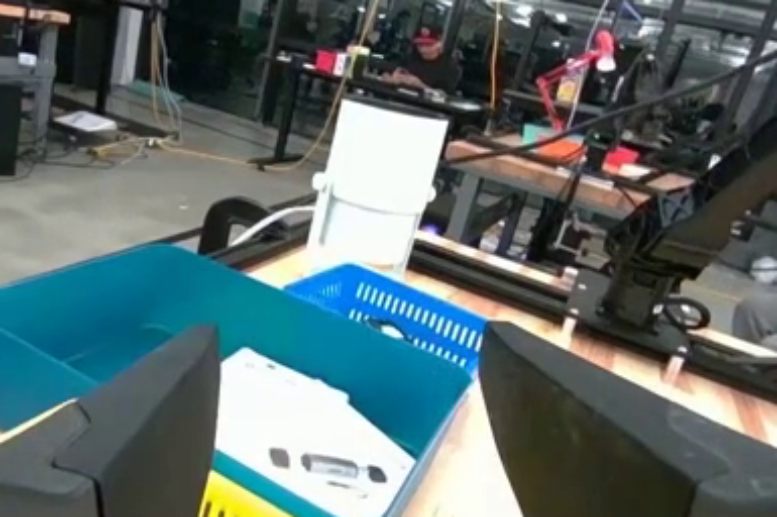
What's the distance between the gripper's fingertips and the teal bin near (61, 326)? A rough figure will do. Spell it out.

thirty-six centimetres

